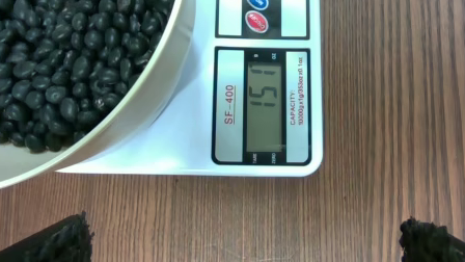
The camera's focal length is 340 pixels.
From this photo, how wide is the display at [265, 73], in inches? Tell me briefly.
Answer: 0.8in or so.
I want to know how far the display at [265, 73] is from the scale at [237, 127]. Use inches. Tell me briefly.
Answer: The distance is about 1.4in.
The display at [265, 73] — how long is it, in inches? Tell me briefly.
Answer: 2.0in end to end.
